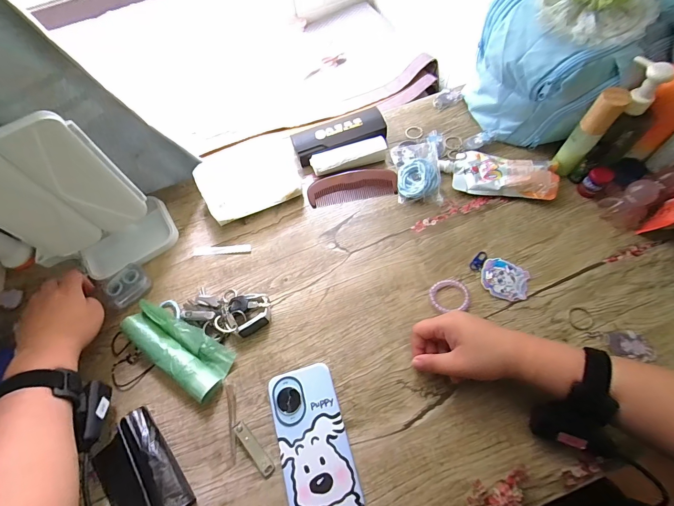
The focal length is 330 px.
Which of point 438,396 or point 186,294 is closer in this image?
point 438,396

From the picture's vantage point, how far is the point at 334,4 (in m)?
1.122

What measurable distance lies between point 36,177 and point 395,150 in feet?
1.599

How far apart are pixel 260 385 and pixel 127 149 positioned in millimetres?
415

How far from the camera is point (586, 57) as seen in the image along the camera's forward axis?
409 mm

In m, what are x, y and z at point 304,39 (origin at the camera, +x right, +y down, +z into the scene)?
(-0.101, -0.667, 1.045)

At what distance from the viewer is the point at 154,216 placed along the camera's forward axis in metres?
0.543

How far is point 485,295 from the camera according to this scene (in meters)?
0.457

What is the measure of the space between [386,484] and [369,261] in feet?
0.891

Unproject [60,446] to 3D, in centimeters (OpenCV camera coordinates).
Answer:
(-25.4, 17.8, 30.7)

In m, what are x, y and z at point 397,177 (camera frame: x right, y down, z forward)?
(0.098, -0.121, 0.539)

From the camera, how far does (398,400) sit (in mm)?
405

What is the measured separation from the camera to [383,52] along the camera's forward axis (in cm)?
99.5

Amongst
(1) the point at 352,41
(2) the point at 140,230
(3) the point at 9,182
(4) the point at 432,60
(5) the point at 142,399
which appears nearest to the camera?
(3) the point at 9,182

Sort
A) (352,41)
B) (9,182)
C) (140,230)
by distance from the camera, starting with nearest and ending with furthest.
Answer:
(9,182) < (140,230) < (352,41)

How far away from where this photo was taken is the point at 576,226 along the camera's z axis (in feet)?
1.596

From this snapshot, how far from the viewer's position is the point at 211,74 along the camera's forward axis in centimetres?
91.0

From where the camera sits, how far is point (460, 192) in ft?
1.728

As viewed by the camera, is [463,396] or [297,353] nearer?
[463,396]

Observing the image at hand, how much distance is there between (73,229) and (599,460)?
2.216ft

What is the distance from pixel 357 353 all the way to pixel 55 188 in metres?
0.411

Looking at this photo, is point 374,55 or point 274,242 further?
point 374,55

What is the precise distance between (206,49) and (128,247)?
0.736 meters
